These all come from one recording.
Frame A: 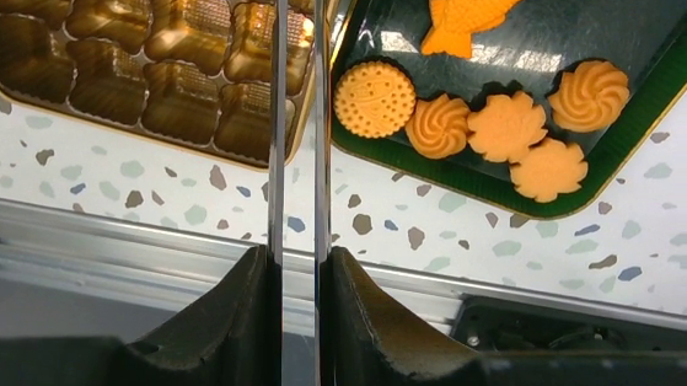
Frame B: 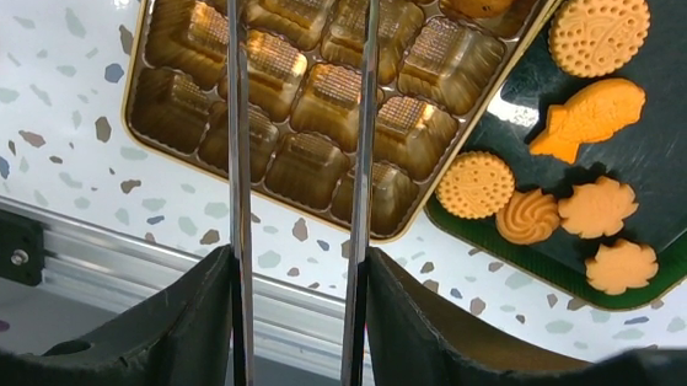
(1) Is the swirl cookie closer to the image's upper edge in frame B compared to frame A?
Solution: No
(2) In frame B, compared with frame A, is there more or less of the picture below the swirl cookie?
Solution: Less
